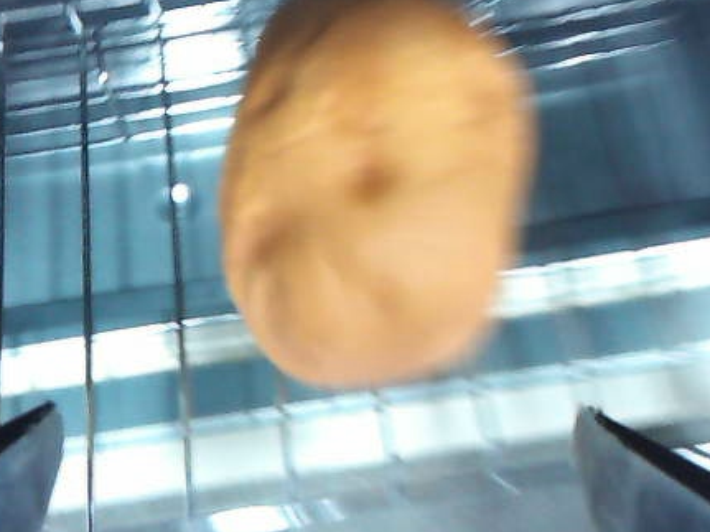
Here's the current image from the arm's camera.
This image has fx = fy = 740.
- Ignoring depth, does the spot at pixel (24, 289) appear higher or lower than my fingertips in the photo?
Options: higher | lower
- higher
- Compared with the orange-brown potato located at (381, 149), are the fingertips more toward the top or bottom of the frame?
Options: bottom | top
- bottom
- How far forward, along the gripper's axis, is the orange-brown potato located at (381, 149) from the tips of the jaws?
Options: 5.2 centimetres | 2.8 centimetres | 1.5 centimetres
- 1.5 centimetres
